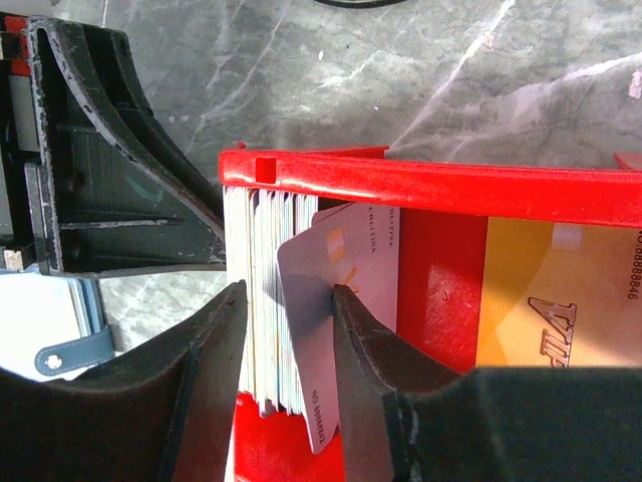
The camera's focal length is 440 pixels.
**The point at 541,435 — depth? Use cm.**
About 3.1 centimeters from the camera.

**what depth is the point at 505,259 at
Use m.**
The camera is 0.159 meters from the point at 505,259.

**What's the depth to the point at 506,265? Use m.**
About 0.159 meters from the camera.

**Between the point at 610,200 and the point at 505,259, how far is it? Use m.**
Just about 0.077 meters.

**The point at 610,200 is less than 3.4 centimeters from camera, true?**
No

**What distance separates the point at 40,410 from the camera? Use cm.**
Roughly 3.8 centimeters.

